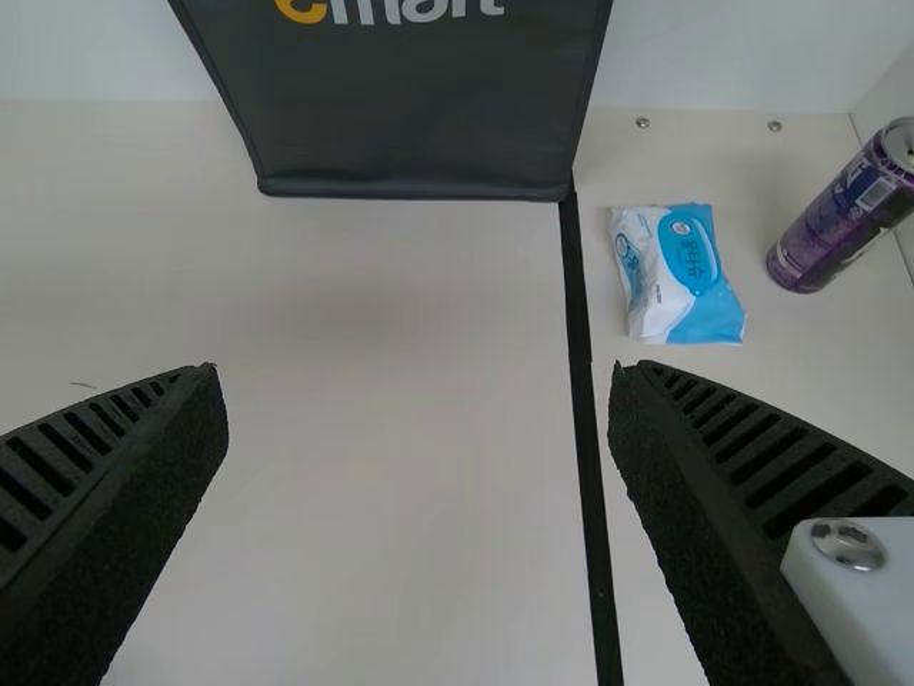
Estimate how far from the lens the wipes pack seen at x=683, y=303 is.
About 0.438 m.

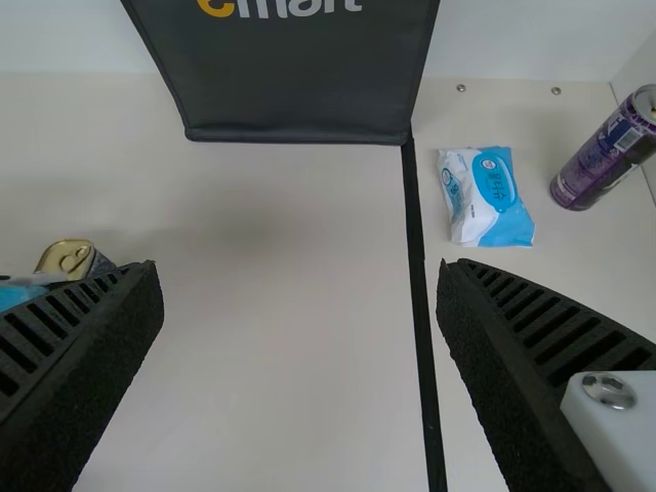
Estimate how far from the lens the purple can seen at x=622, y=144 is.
About 0.397 m.

